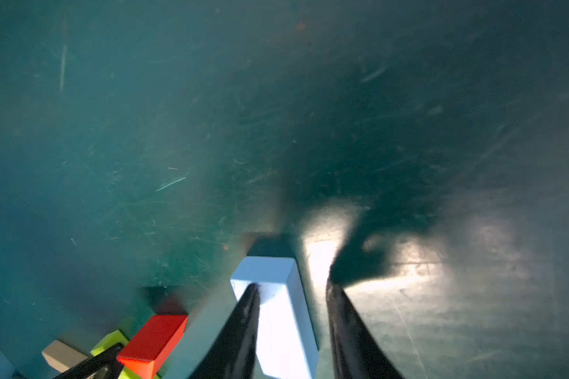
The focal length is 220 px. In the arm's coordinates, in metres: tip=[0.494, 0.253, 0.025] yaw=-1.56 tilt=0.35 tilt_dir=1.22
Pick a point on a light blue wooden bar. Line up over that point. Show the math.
Light blue wooden bar: pixel (282, 324)
Spot straight below the gripper: (300, 305)
Error right in the image ≈ -0.007 m
Error up in the image ≈ -0.010 m
Image right, in the arm's axes = (cos(yaw), sin(yaw)) = (cos(-1.56), sin(-1.56)) = (0.011, -1.000)
Image up, in the arm's axes = (-sin(yaw), cos(yaw)) = (1.000, 0.011)
Move = error right · image right + error up · image up = -0.007 · (0.011, -1.000) + (-0.010) · (1.000, 0.011) = (-0.010, 0.007) m
Goal = tip + move = (0.494, 0.253) + (-0.010, 0.007) = (0.484, 0.260) m
Distance to move = √((-0.010)² + 0.007²) = 0.012 m
Lined up before the move (within 0.02 m)? 0.012 < 0.02, so yes
